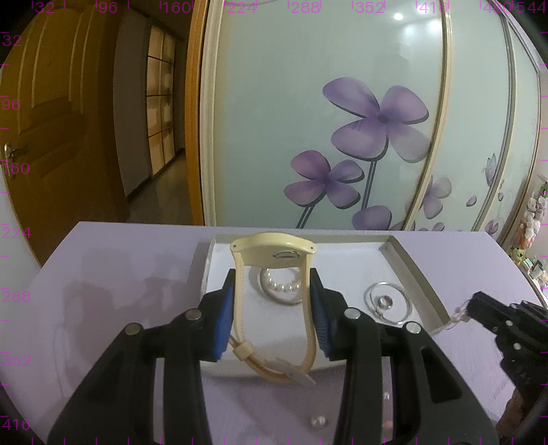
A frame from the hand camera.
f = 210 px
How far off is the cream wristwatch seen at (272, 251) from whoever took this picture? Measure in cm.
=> Around 11 centimeters.
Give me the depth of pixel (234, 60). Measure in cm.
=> Around 44 centimeters.
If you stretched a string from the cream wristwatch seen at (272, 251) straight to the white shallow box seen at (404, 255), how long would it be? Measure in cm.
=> Around 28 centimeters.
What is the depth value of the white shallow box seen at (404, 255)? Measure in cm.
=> Around 29 centimeters.
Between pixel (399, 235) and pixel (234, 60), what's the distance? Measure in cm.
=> Around 60 centimeters.
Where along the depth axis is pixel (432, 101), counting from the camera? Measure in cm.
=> Around 51 centimeters.
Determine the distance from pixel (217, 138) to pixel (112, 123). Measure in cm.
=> Around 131 centimeters.
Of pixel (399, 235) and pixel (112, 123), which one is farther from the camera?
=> Pixel (112, 123).
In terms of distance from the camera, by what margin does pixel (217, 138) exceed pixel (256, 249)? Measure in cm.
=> Around 46 centimeters.
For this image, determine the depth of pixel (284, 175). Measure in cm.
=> Around 65 centimeters.
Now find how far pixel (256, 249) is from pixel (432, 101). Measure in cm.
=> Around 85 centimeters.
